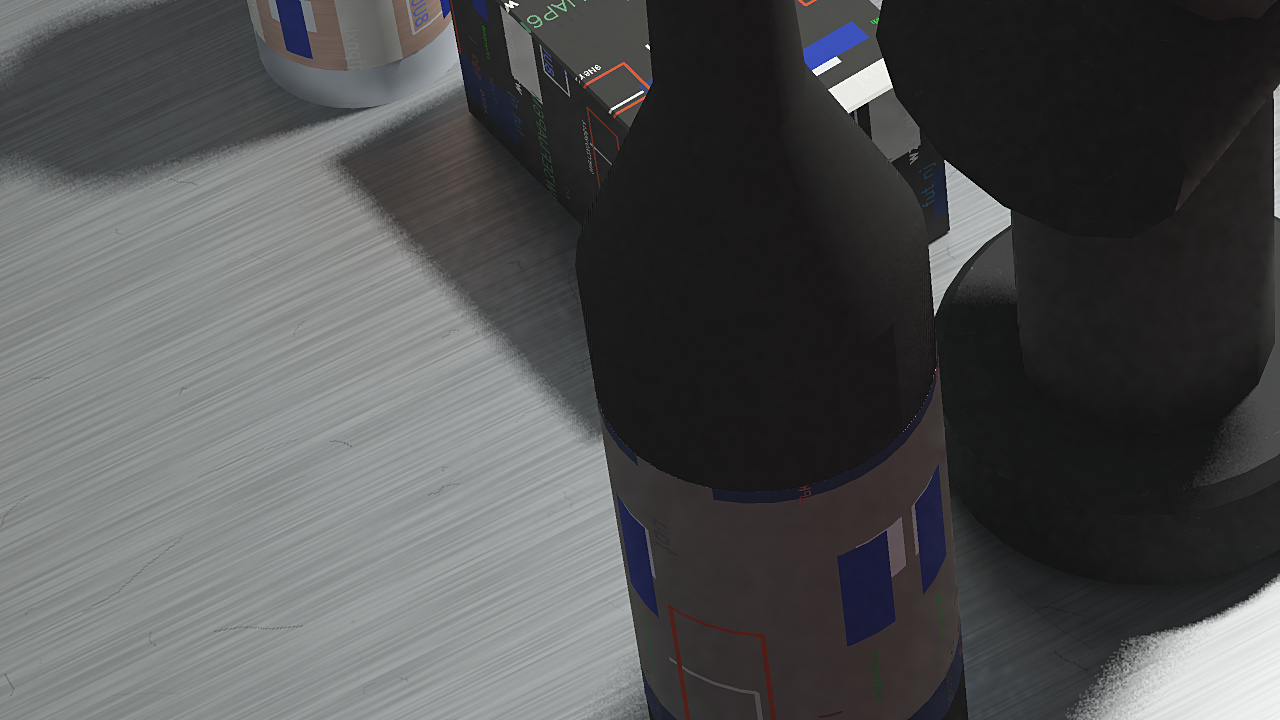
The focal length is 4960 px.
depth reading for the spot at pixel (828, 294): 103.7 cm.
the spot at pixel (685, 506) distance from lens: 108.0 cm.
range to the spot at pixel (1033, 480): 121.4 cm.
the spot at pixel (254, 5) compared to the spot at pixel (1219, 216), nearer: The spot at pixel (1219, 216).
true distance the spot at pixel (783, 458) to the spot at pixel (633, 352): 4.1 cm.
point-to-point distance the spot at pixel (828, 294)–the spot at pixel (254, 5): 36.0 cm.
